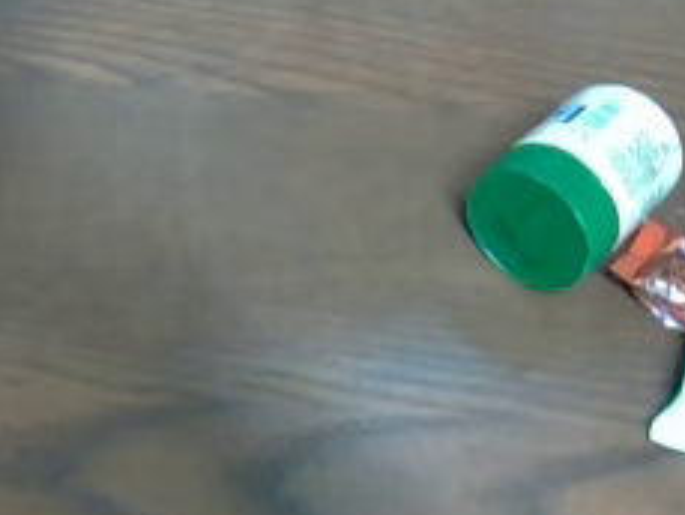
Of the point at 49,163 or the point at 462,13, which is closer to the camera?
the point at 49,163

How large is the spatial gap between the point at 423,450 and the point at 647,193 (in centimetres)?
15.7

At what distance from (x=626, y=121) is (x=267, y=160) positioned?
17.1 cm

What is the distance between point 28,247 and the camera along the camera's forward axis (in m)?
0.445

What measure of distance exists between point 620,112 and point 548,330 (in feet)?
0.345

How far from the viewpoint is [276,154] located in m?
0.502

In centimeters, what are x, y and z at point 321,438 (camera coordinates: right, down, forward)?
(-1.0, 7.9, 41.9)

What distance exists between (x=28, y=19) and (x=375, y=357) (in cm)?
27.0

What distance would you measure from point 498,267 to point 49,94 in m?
0.245

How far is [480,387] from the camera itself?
44.7 centimetres

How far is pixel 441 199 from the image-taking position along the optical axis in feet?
1.650

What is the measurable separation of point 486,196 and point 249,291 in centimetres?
11.8

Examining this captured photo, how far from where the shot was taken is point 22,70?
0.504m

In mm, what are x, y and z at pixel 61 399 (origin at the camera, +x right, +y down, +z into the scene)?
(-121, 61, 406)

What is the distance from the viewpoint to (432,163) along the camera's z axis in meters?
0.515

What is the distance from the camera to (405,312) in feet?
1.512

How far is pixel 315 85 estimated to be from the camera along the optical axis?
533 mm

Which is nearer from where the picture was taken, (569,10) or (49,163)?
(49,163)

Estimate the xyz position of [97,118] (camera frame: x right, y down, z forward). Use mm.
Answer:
(-127, -71, 495)

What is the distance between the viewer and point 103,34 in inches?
20.84
